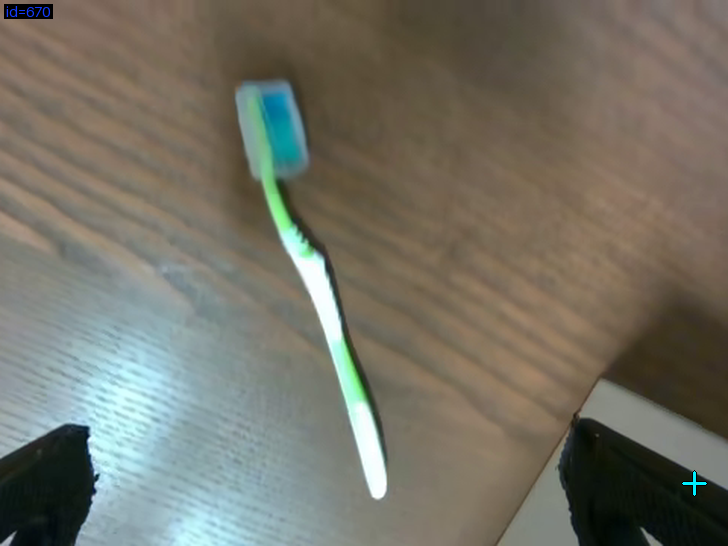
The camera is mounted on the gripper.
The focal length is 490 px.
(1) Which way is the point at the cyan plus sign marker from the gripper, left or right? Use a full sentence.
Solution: In this image, the point at the cyan plus sign marker sits on the gripper's right.
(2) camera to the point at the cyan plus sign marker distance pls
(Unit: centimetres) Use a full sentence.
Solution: The estimated depth of the point at the cyan plus sign marker from the camera is 6.7 centimeters.
